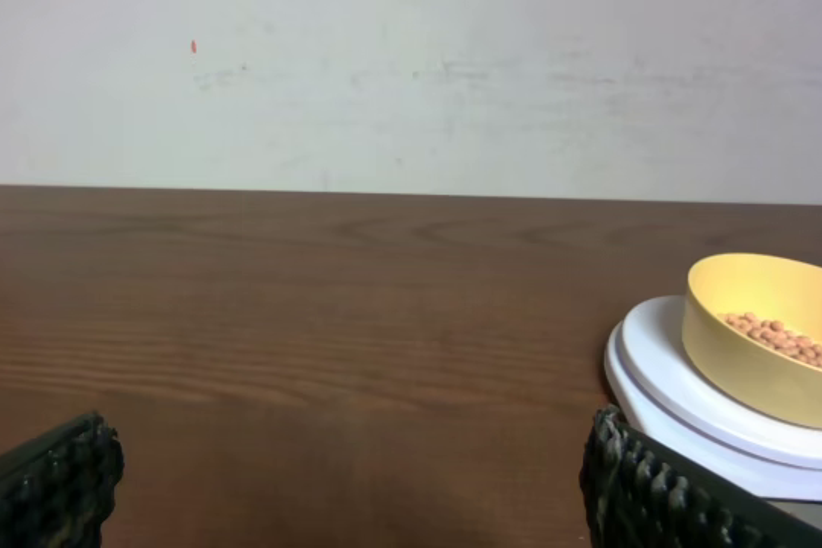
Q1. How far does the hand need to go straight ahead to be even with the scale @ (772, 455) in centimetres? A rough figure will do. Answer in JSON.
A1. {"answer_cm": 12}

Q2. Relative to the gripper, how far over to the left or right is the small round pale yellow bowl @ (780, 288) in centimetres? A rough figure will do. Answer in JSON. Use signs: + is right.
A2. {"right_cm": 27}

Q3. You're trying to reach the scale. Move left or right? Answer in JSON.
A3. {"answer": "right"}

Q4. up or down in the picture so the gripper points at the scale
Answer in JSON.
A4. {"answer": "down"}

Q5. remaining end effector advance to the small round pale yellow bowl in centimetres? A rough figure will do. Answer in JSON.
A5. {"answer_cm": 21}

